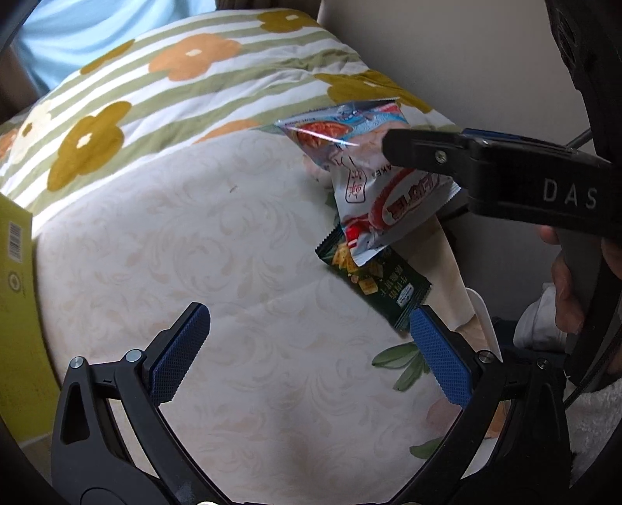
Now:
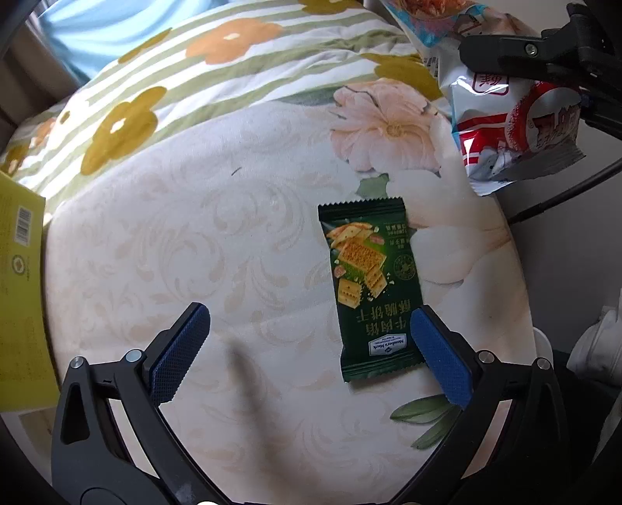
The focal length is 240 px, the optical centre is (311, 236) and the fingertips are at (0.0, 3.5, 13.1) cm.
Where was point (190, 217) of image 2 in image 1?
[199, 226]
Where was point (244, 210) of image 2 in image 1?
[244, 219]
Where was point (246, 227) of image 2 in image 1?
[247, 232]
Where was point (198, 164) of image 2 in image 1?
[199, 183]
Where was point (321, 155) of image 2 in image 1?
[298, 175]
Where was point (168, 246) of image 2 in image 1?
[181, 251]
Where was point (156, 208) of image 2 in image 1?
[164, 220]
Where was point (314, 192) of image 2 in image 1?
[296, 204]
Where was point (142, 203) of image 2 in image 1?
[149, 216]
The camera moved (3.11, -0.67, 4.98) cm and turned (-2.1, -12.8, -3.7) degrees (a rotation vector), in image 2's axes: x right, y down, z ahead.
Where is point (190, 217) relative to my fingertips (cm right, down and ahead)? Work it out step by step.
Match in image 1: (199, 226)
Lens distortion: small
Corrected for the turn = (199, 226) rotated by (2.1, 12.8, 3.7) degrees = (260, 213)
Disparity in x = 260 - 190 = 70 px
Pixels from centre = 260 - 311 = -51 px
Depth = (focal length × move right - pixels from centre × move ahead) / disparity = (240 × 3.11 - (-51) × 4.98) / 70 = (746.4 - (-253.98)) / 70 = 1000.38 / 70 = 14.3 cm
Right of the camera ≈ -7.9 cm
Down from the camera ≈ -1.3 cm
Offset = (right, down, depth) - fingertips = (-7.9, -1.3, 14.3) - (0.0, 3.5, 13.1) = (-7.9, -4.8, 1.2) cm
Would the fingertips close on that exact spot? no
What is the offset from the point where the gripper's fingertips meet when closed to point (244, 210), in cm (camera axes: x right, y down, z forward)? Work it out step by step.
Match in image 1: (244, 219)
Lens distortion: small
Corrected for the turn = (244, 219) rotated by (2.1, 12.8, 3.7) degrees = (301, 208)
Disparity in x = 301 - 244 = 57 px
Pixels from centre = 301 - 311 = -10 px
Depth = (focal length × move right - pixels from centre × move ahead) / disparity = (240 × 3.11 - (-10) × 4.98) / 57 = (746.4 - (-49.8)) / 57 = 796.2 / 57 = 14.0 cm
Right of the camera = (x - centre x) × depth / focal length = (244 - 311) × 14.0 / 240 = -3.9 cm
Down from the camera = (y - centre y) × depth / focal length = (210 - 236) × 14.0 / 240 = -1.5 cm
Offset = (right, down, depth) - fingertips = (-3.9, -1.5, 14.0) - (0.0, 3.5, 13.1) = (-3.9, -5.0, 0.9) cm
Would the fingertips close on that exact spot? no
